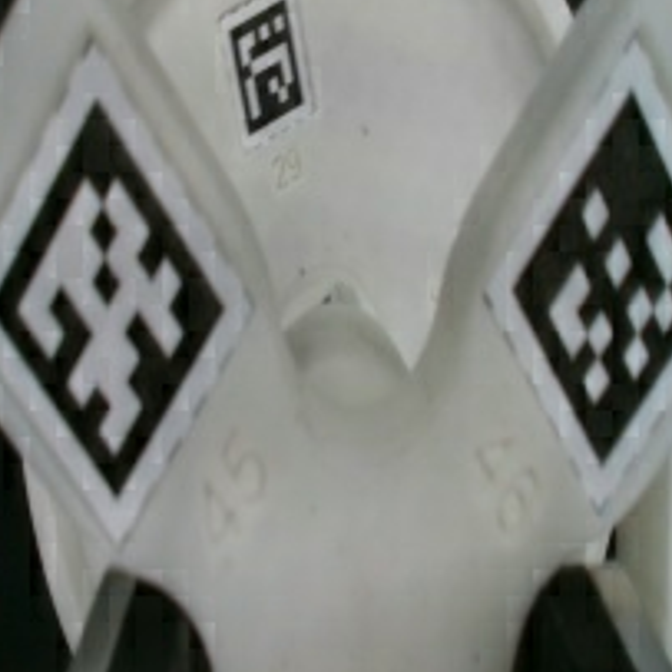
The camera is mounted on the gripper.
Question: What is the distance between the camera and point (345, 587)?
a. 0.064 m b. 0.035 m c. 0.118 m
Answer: a.

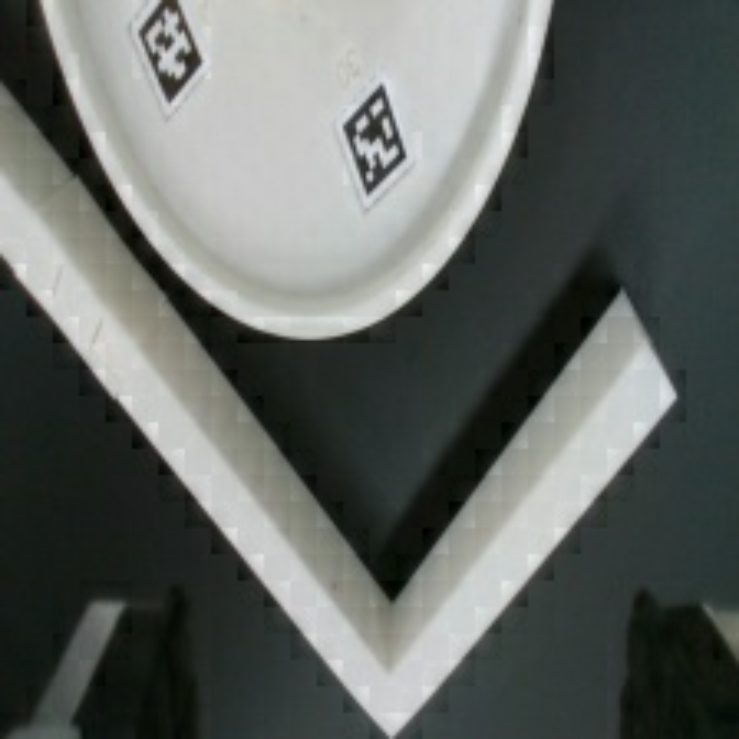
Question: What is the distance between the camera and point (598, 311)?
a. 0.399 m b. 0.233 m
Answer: b.

